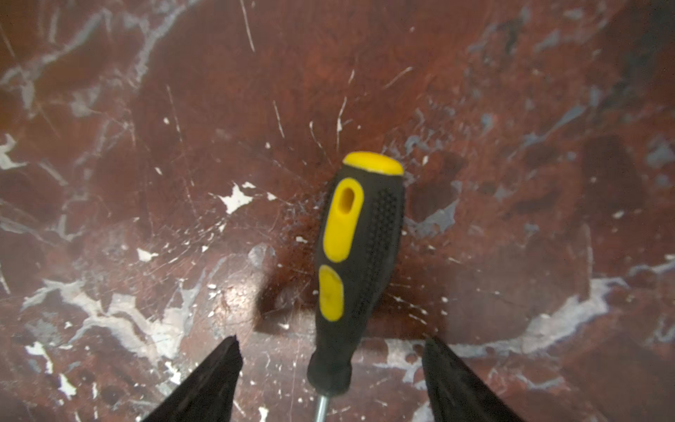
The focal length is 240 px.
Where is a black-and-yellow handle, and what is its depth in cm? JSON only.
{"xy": [362, 218], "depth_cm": 6.5}
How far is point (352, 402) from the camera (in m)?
0.11
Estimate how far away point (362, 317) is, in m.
0.07
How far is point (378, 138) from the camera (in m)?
0.08
